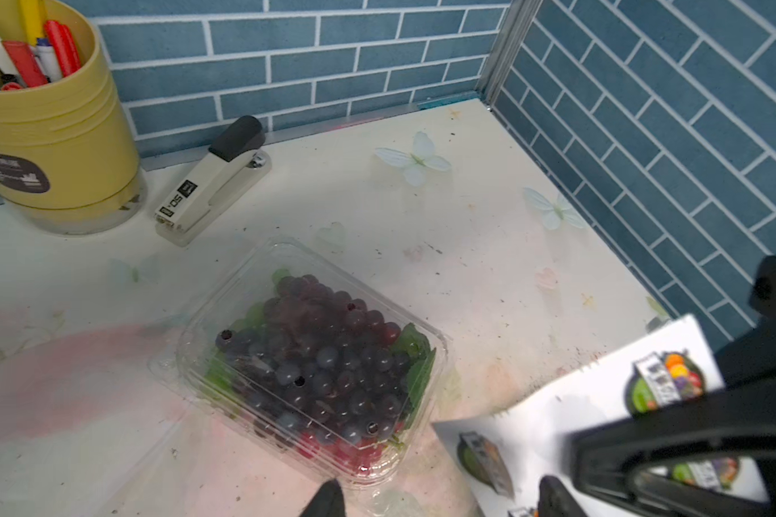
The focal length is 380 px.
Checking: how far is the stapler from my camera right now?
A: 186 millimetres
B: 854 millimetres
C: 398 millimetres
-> C
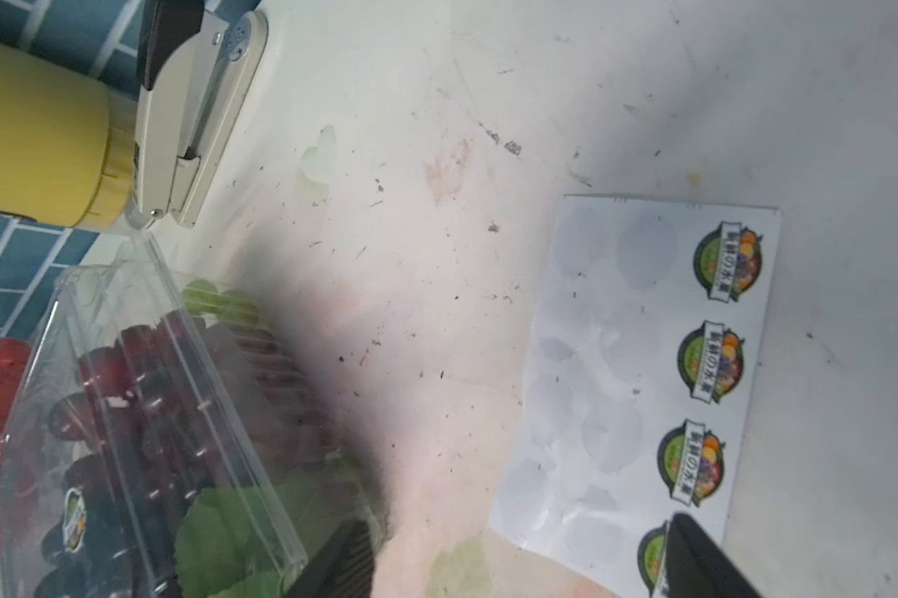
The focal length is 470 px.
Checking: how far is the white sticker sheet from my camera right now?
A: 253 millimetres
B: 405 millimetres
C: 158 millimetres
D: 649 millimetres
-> C
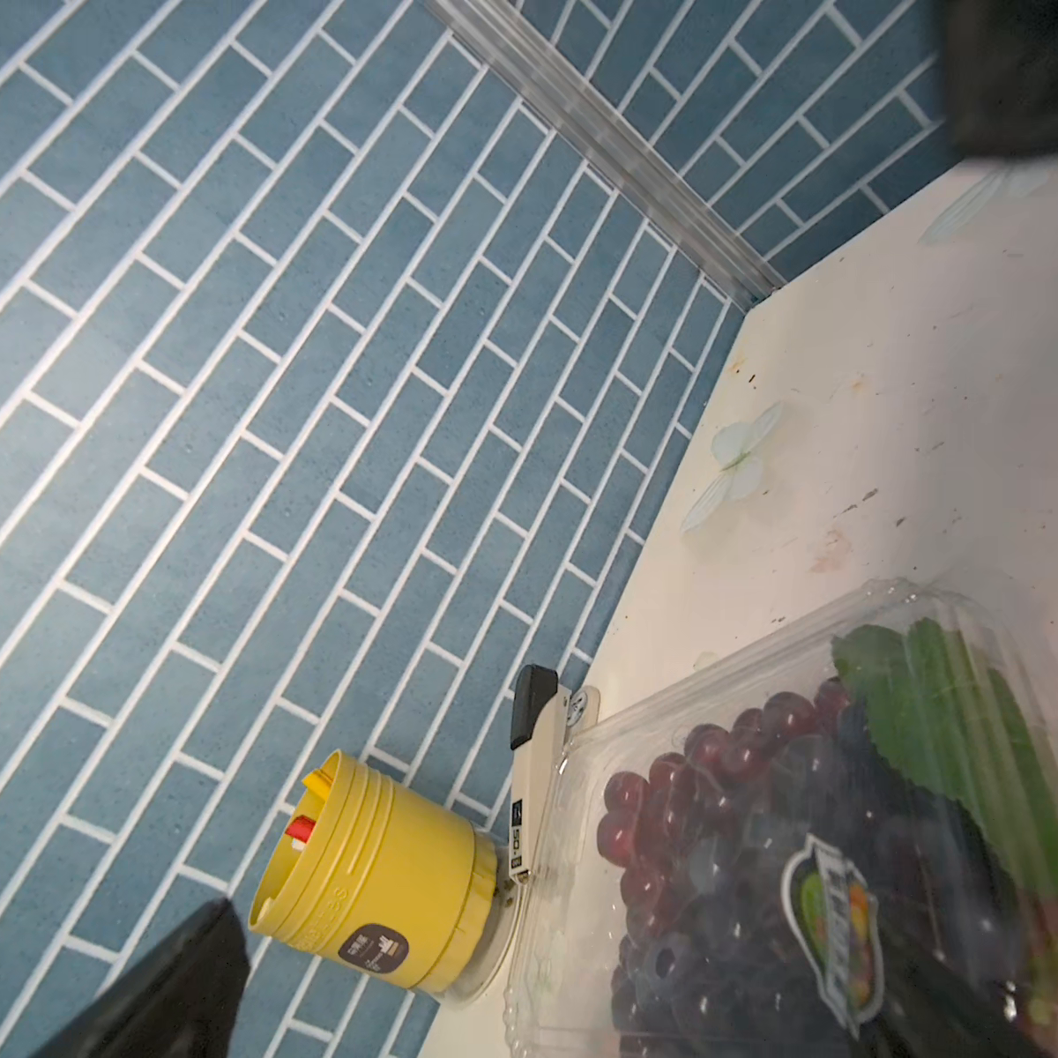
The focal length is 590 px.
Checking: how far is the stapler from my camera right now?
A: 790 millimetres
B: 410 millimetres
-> B
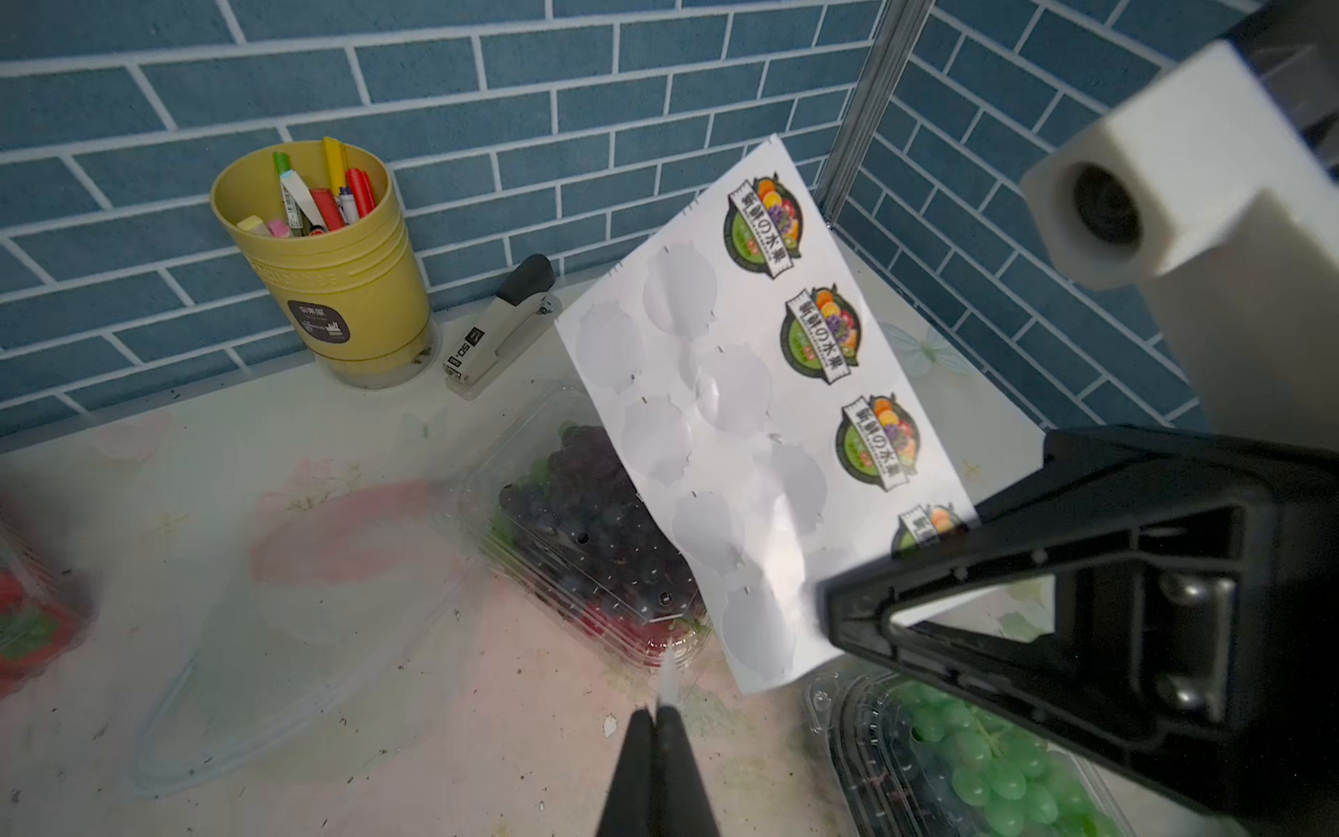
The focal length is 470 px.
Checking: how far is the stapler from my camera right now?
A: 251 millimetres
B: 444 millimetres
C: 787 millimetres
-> B
